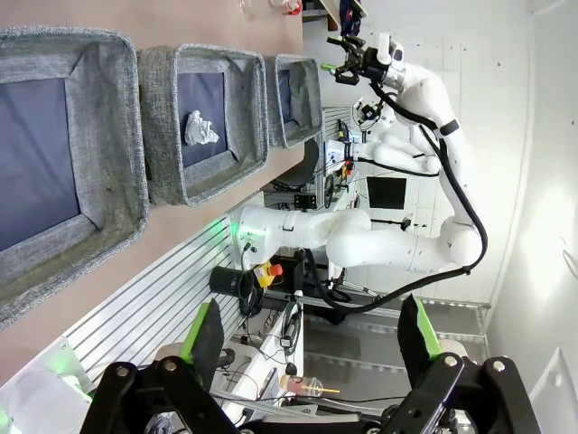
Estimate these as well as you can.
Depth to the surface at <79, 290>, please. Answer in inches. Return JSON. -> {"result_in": 13.4}
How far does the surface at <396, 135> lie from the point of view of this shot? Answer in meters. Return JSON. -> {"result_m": 2.022}
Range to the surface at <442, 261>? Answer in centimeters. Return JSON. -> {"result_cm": 81.3}
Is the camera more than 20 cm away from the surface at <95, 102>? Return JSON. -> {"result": true}
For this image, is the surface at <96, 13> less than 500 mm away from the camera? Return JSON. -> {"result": true}
